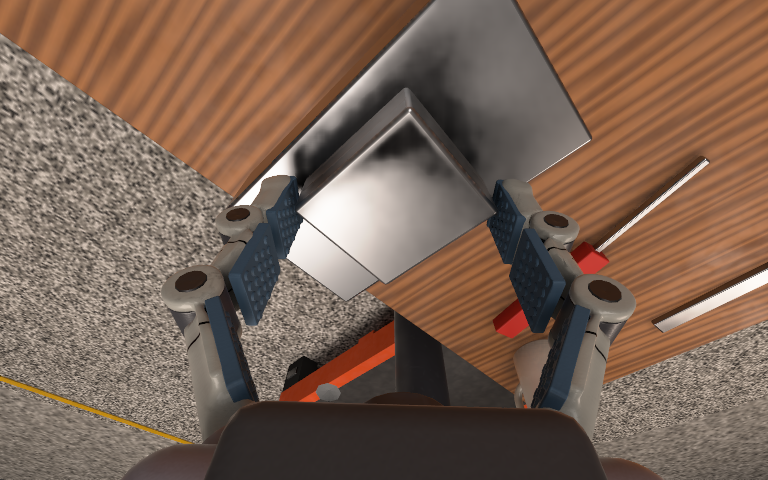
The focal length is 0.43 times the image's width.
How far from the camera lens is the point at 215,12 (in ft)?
0.829

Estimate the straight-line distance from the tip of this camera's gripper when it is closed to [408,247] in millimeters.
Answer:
16

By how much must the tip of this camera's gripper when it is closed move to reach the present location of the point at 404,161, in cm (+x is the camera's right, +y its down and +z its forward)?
(0.3, -1.7, -1.8)

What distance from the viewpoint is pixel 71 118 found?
1.146 meters

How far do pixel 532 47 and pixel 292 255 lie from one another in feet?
0.464

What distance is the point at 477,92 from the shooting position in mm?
134

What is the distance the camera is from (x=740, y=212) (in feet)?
1.150

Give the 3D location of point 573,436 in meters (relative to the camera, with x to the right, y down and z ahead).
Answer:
(0.015, 0.016, 0.028)

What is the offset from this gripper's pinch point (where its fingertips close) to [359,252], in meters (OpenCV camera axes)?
(-0.015, 0.016, 0.007)

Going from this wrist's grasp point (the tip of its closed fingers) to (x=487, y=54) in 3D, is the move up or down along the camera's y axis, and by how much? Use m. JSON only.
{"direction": "up", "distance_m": 0.057}

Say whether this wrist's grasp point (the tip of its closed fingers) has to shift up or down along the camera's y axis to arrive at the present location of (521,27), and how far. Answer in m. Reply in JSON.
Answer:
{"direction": "up", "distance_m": 0.064}

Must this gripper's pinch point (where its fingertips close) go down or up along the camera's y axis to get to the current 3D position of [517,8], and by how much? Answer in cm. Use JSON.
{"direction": "up", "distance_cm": 6.9}

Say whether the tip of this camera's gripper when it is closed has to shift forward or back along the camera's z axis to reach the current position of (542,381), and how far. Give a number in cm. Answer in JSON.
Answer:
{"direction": "back", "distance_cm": 6.0}

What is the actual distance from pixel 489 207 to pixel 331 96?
0.082 m

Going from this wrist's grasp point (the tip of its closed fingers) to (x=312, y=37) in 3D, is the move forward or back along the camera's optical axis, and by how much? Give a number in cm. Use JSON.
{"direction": "forward", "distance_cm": 12.2}

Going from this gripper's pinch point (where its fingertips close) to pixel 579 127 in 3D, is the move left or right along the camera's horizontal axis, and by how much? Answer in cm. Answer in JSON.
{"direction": "right", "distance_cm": 7.6}

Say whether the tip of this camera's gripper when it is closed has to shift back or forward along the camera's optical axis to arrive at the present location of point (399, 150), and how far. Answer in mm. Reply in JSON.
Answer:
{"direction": "back", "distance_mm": 20}

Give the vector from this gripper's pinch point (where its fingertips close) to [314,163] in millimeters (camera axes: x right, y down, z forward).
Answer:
(-35, -23, 13)

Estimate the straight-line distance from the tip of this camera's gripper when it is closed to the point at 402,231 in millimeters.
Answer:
8

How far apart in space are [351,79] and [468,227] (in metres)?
0.074
